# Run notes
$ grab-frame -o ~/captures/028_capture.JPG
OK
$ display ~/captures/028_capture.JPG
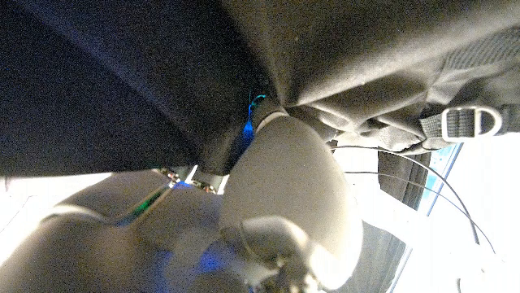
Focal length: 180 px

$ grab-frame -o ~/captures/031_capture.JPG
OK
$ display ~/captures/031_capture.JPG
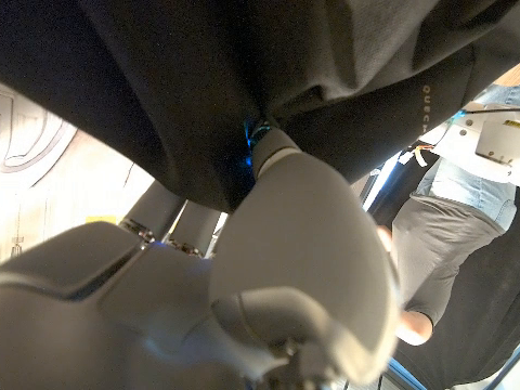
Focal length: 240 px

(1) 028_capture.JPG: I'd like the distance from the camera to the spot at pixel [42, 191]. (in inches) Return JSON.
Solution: {"value_in": 17.3}
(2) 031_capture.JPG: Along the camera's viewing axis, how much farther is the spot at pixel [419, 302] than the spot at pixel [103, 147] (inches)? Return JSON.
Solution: {"value_in": 27.7}
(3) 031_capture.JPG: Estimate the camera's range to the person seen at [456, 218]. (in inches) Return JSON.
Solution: {"value_in": 41.9}
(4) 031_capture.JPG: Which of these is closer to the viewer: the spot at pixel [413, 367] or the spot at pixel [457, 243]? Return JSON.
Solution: {"value": "spot at pixel [457, 243]"}
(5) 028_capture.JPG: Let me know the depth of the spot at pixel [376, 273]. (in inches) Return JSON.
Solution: {"value_in": 71.3}
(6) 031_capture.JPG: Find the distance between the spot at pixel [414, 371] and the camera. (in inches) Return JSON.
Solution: {"value_in": 72.9}
